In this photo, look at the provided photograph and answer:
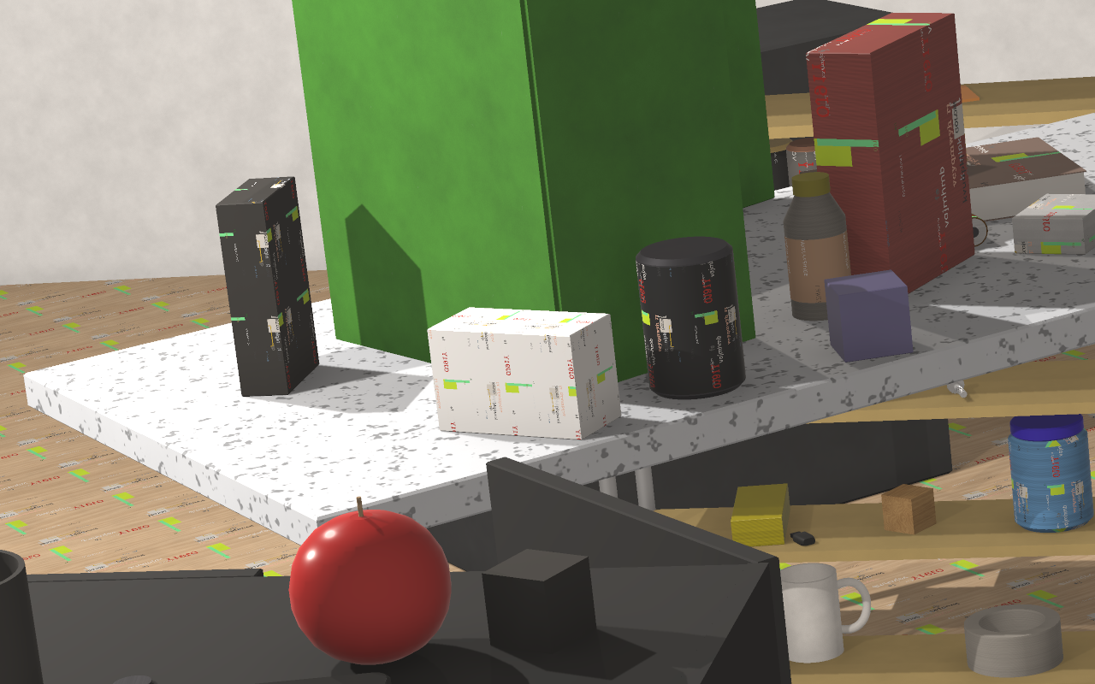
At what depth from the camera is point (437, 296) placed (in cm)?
312.4

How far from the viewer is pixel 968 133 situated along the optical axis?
6346 millimetres

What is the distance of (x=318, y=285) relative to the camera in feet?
21.615

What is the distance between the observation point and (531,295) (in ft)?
9.905

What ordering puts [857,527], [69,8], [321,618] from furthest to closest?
[69,8], [857,527], [321,618]

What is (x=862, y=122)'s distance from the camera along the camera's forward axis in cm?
314.1

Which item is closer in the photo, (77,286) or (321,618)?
(321,618)

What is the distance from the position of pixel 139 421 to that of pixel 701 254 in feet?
1.552

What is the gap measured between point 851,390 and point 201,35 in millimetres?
3753

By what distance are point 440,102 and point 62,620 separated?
0.987 metres

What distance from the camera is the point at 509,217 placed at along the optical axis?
3.017 meters

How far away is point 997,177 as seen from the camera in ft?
11.202

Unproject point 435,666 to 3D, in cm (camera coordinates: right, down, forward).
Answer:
(-5.7, 16.5, 200.5)

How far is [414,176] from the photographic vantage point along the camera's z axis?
310.8 cm

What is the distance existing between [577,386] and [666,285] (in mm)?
115

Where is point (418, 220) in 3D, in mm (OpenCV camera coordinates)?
(-102, -97, 3118)

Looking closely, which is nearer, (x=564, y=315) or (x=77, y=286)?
(x=564, y=315)

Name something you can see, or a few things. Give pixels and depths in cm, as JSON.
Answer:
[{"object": "bottle", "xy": [813, 244], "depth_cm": 313.2}]
